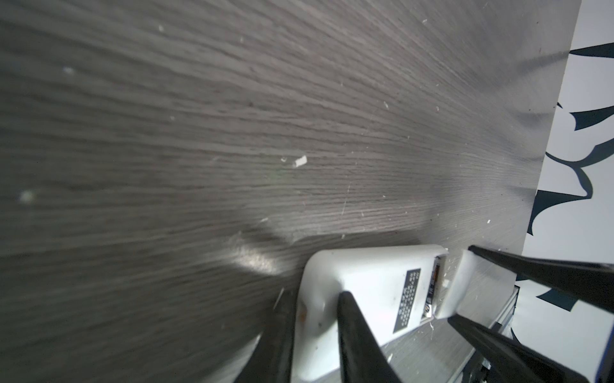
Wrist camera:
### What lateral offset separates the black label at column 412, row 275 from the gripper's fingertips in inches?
right by 2.3

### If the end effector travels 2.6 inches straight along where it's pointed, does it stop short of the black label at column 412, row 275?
No.

